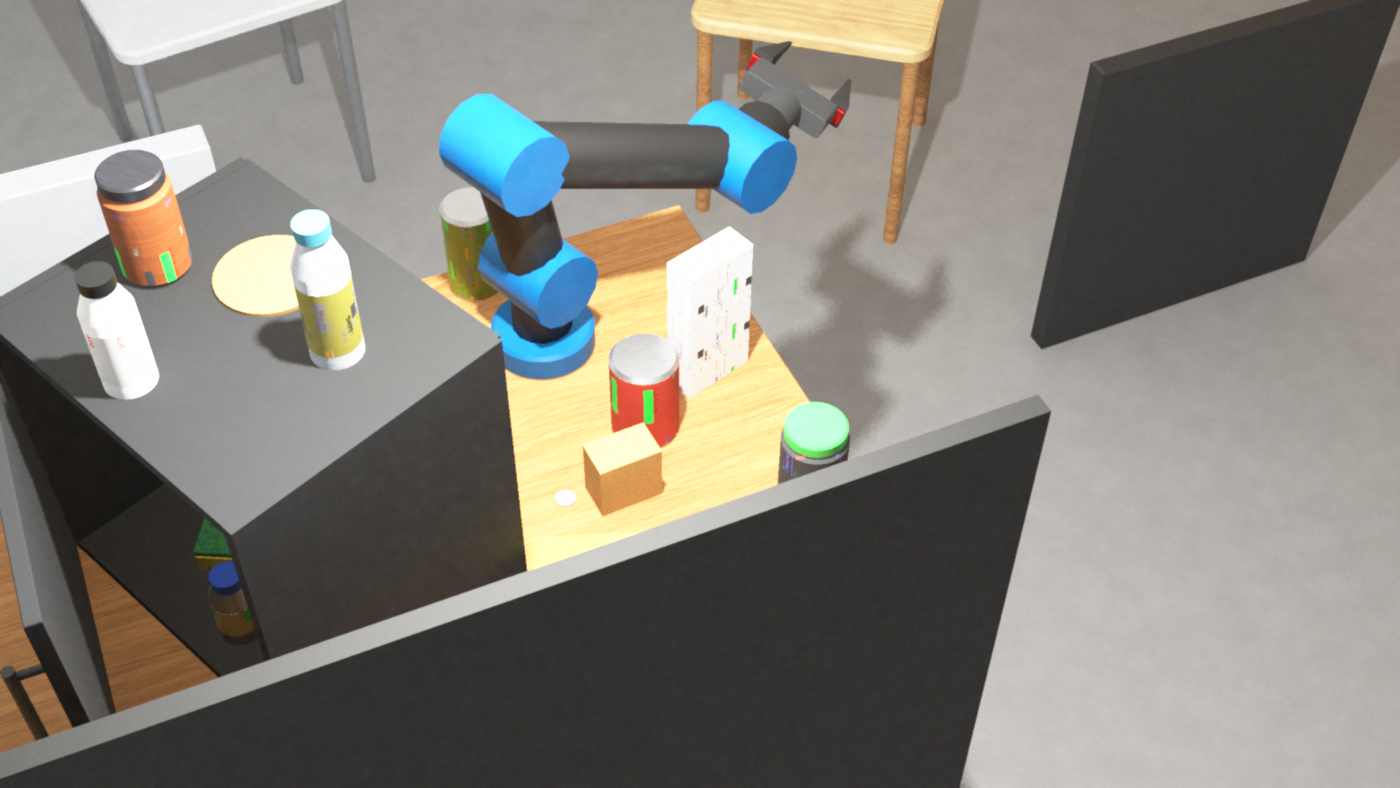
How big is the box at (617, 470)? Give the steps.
True size ≈ 8.5 cm
Edges: (585, 483), (661, 454)
Size in pixels = √((661 - 585)² + (483 - 454)²) = 81 px
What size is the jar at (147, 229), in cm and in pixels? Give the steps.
True size ≈ 12.0 cm
Edges: (121, 151), (165, 283)
Size in pixels = √((165 - 121)² + (283 - 151)²) = 139 px
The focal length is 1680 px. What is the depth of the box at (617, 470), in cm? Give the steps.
Depth = focal length · true size / size in pixels = 1680 · 8.5 / 81 = 176.3 cm
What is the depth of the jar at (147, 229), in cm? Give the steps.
Depth = focal length · true size / size in pixels = 1680 · 12.0 / 139 = 145.0 cm
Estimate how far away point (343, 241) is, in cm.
153.3
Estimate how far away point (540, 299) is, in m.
1.77
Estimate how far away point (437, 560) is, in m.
1.55
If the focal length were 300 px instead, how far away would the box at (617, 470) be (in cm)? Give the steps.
Depth = focal length · true size / size in pixels = 300 · 8.5 / 81 = 31.5 cm
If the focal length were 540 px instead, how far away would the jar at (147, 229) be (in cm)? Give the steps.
Depth = focal length · true size / size in pixels = 540 · 12.0 / 139 = 46.6 cm
